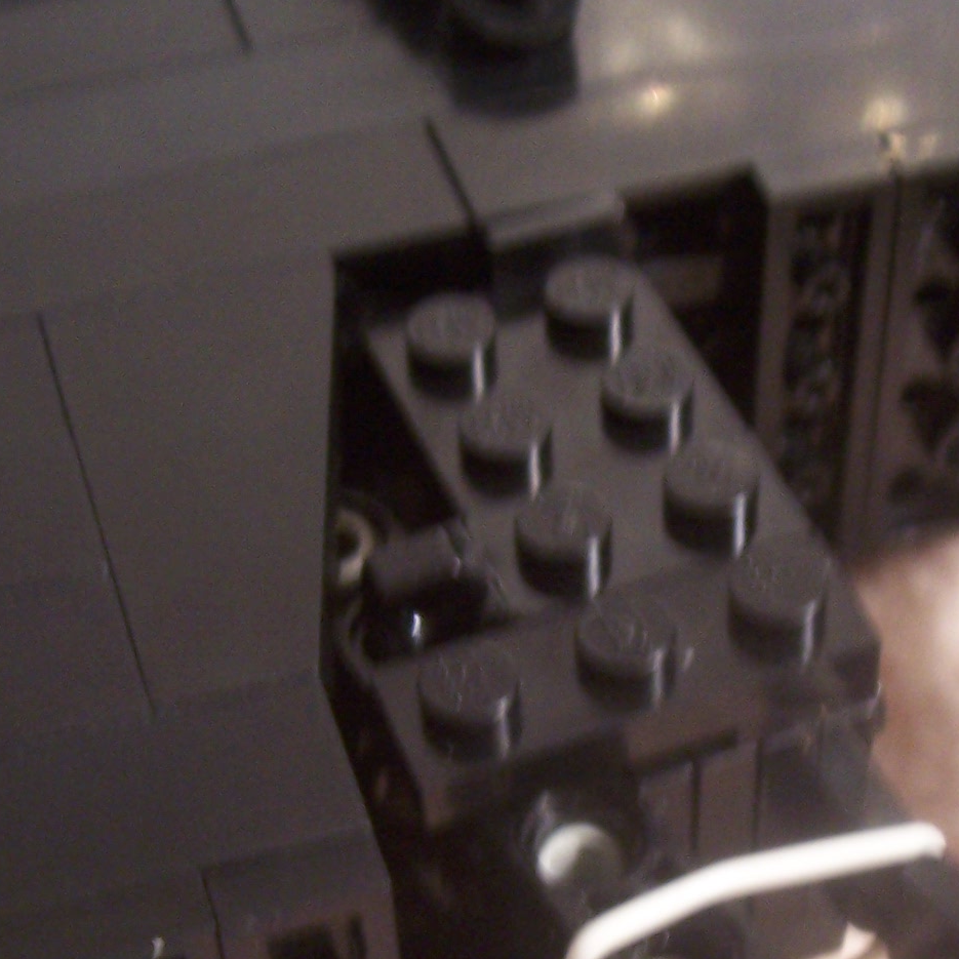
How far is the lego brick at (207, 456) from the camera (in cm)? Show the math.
Edge pixels: (193, 282), (193, 699)
True size ≈ 2.2 cm
Size in pixels = 699 − 282 = 417 px
Focal length ≈ 2590 px
Distance = focal length × true size ÷ size in pixels = 2590 × 2.2 ÷ 417 = 13.7 cm
